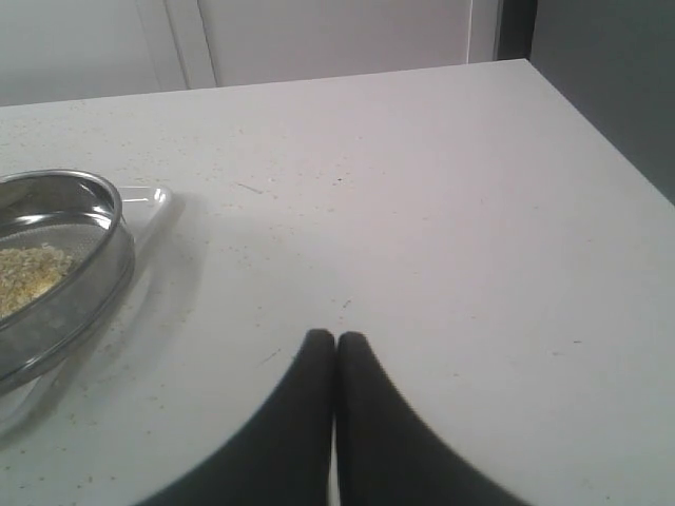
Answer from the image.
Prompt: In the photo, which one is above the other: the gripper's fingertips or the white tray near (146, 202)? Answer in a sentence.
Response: In the photo, the white tray near (146, 202) is above the gripper's fingertips.

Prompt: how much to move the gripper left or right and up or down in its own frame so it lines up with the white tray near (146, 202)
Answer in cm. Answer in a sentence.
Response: Go 16.7 centimeters left and 6.8 centimeters down.

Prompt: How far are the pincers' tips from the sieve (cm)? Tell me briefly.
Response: About 40.5 centimeters.

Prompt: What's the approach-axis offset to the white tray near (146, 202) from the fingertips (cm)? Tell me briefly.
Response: About 35.0 centimeters, forward only.

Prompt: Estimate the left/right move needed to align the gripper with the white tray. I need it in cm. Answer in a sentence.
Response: That's 16.7 centimeters left.

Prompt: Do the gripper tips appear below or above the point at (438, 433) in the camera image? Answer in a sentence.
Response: The gripper tips appear above the point at (438, 433) in the camera image.

